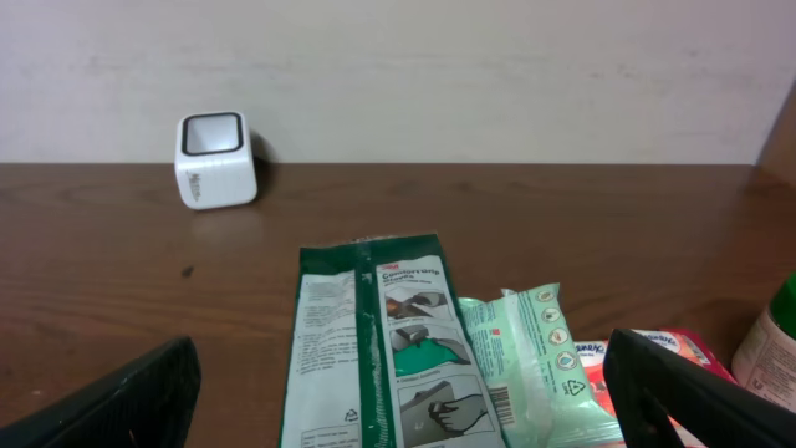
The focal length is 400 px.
Camera-to-pale green wipes pack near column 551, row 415 range (mm)? Return JSON. Answer: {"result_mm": 226}
To get the tool pointing straight at the pale green wipes pack, which way do I go and by how much (mm)? Return JSON. Positive means left and down. Answer: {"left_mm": -88, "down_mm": 121}
